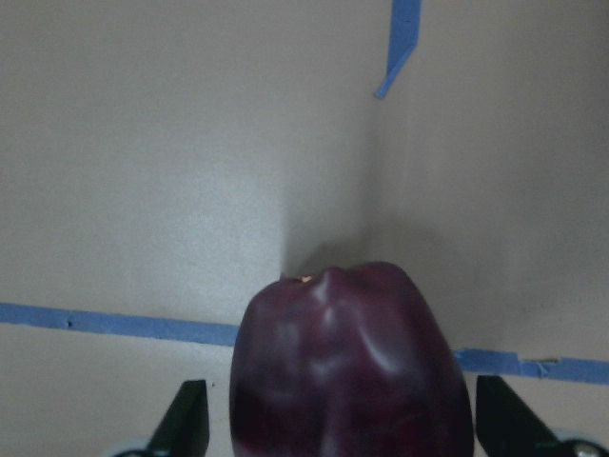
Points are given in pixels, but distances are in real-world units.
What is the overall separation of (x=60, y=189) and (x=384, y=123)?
0.13m

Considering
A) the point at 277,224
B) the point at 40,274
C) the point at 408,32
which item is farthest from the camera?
the point at 40,274

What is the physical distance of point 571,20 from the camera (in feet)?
0.46

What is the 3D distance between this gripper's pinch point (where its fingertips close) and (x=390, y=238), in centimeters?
5.9

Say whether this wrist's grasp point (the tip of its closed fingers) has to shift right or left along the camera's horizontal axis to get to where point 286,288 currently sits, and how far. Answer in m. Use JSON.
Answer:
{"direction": "left", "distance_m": 0.019}

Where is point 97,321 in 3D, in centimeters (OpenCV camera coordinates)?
(-9.3, 4.2, 19.2)

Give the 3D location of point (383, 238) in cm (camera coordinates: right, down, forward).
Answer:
(2.7, 0.5, 16.5)

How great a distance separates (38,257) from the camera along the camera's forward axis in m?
0.19

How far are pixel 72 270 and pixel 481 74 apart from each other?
0.588 ft

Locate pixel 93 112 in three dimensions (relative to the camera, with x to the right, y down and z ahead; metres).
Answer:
(-0.085, -0.044, 0.172)

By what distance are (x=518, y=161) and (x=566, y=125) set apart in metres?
0.02

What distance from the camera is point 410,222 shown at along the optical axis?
0.534 ft

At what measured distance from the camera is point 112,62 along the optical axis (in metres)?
0.17

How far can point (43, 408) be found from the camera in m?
0.21

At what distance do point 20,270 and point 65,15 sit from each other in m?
0.11

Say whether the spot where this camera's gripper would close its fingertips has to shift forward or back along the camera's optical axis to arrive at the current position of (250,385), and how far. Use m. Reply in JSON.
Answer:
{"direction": "back", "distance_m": 0.019}

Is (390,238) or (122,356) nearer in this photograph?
(390,238)

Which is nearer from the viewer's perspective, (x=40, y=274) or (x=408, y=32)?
(x=408, y=32)

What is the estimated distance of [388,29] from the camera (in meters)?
0.15

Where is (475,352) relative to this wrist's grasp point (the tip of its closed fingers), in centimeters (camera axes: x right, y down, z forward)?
(5.3, -1.1, 1.0)

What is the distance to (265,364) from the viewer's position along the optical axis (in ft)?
0.46

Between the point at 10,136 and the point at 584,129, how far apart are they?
218 millimetres

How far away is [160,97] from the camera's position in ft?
0.55

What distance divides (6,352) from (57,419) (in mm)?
39

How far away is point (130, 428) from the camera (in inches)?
7.94

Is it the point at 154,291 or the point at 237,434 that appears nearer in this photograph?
the point at 237,434

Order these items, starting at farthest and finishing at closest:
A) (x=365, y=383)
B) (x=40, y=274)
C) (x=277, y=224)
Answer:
(x=40, y=274), (x=277, y=224), (x=365, y=383)
